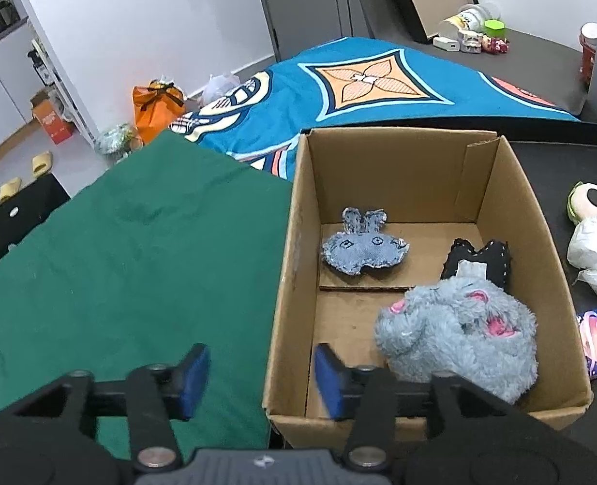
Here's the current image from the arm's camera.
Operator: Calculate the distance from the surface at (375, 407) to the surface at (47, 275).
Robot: roughly 17 inches
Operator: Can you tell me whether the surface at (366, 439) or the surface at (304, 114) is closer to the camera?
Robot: the surface at (366, 439)
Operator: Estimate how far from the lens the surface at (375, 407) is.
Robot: roughly 3 inches
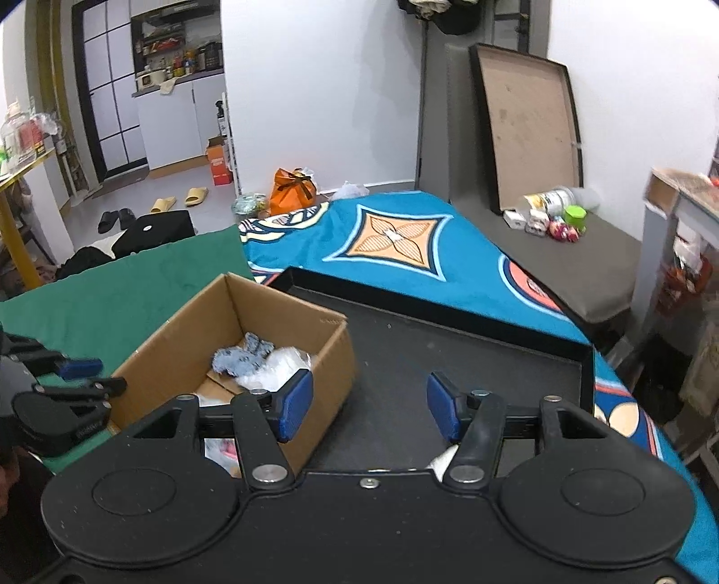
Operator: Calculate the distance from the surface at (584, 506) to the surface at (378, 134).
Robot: roughly 66 inches
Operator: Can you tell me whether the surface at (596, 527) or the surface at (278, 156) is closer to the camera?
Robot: the surface at (596, 527)
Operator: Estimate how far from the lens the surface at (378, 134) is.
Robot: roughly 59 inches
